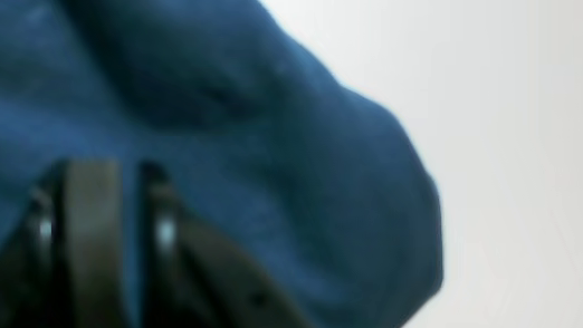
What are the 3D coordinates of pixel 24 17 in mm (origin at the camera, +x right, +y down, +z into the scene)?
(-57, -32, 128)

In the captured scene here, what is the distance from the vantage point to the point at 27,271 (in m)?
0.082

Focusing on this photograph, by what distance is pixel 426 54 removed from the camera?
7.95 inches

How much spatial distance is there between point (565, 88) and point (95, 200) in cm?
16.6

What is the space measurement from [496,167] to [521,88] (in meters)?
0.025

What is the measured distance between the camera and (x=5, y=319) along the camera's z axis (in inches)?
2.79

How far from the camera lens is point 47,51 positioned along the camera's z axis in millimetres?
129

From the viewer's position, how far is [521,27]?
215 millimetres

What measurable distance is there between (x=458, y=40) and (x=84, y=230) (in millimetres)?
145

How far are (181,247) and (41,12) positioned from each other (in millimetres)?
70

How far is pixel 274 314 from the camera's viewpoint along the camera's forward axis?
78 millimetres

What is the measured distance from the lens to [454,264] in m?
0.194

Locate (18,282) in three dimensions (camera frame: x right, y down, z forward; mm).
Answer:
(-38, 16, 79)

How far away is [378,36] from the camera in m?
0.197

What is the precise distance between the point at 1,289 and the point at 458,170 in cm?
15.0

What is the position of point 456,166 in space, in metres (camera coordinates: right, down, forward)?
(0.046, 0.002, 0.200)

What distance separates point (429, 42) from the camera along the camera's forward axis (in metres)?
0.203

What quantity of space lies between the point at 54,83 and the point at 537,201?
0.485ft
